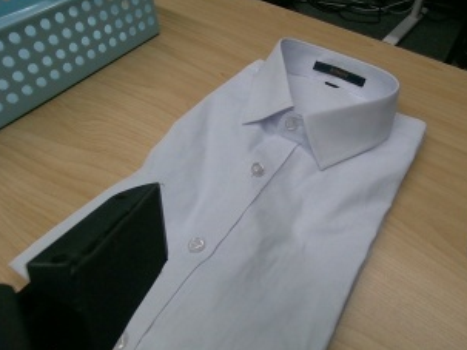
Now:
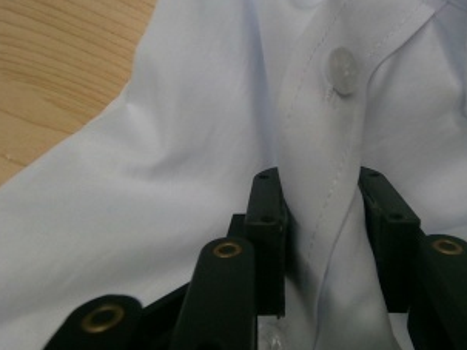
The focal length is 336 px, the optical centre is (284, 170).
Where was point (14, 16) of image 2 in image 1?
[119, 135]
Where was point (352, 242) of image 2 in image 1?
[247, 216]
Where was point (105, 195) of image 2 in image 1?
hidden
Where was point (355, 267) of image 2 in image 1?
[247, 223]
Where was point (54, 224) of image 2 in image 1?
hidden
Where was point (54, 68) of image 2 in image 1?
[133, 156]
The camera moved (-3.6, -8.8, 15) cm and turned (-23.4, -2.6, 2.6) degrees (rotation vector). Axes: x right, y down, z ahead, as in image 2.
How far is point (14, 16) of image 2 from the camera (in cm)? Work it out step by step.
In image 1: (119, 135)
Lens distortion: small
With the camera's turn undone = (119, 135) rotated by (23.4, 2.6, -2.6) degrees = (112, -7)
Disparity in x = 112 - 14 = 98 px
Pixels from centre = 112 - 284 = -172 px
Depth = (focal length · move right - pixels from centre · move ahead) / disparity = (336 · (-3.6) - (-172) · 15) / 98 = (-1209.6 - (-2580)) / 98 = 1370.4 / 98 = 14.0 cm
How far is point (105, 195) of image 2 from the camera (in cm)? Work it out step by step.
In image 1: hidden, so can't triangulate
Depth ≈ 10.1 cm
